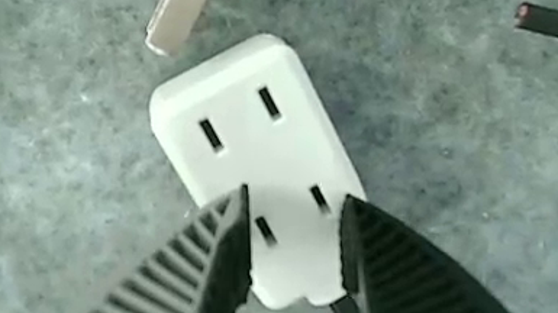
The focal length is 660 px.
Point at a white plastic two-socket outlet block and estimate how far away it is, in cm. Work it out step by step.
Pixel: (241, 119)
Endpoints: (208, 61), (333, 300)
Size in pixels = sqrt((333 - 208)^2 + (300 - 61)^2) = 270 px
Actual size: about 4.7 cm
Depth = focal length * actual size / size in pixels = 660 * 4.7 / 270 = 11.5 cm
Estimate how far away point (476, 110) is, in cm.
12.2
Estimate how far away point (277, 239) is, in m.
0.112
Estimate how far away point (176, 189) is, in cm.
12.1
